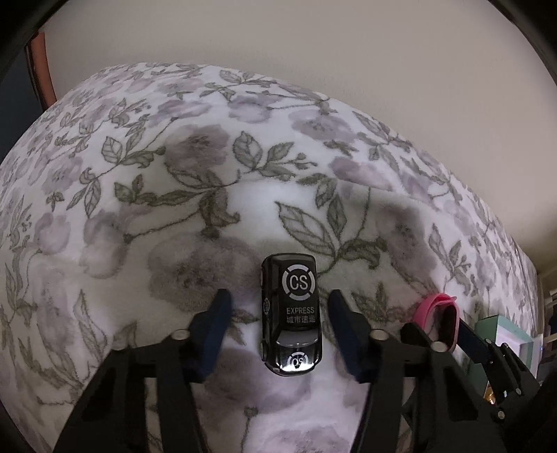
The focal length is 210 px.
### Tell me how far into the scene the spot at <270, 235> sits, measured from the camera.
14.7 cm

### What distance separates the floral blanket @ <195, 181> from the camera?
15.6 cm

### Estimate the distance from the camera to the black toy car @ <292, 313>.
10.2 cm

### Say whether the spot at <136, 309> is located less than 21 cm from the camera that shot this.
Yes

